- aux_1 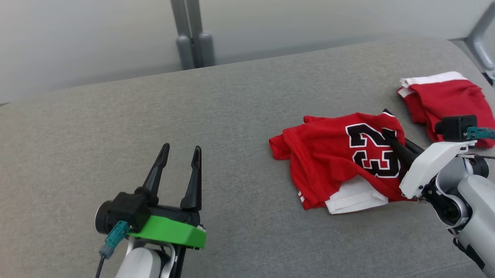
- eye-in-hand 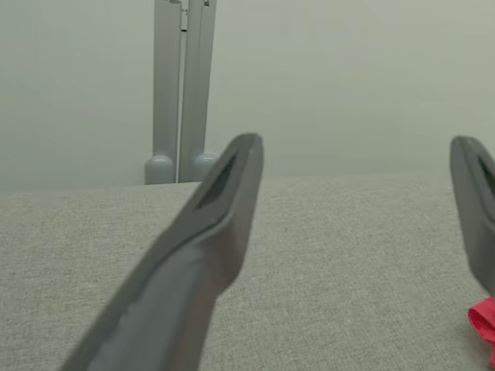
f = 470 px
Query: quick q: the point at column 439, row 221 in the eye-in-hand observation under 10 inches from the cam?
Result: Nope.
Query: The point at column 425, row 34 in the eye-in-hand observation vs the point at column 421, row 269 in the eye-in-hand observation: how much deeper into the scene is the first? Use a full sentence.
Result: Measured from the camera, the point at column 425, row 34 in the eye-in-hand observation sits behind the point at column 421, row 269 in the eye-in-hand observation by 15 inches.
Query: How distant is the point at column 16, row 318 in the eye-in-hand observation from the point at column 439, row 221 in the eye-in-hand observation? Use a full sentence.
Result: The distance separating the point at column 439, row 221 in the eye-in-hand observation and the point at column 16, row 318 in the eye-in-hand observation is roughly 12 inches.
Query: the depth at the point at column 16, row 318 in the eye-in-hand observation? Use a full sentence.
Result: The point at column 16, row 318 in the eye-in-hand observation sits 12 inches from the camera.
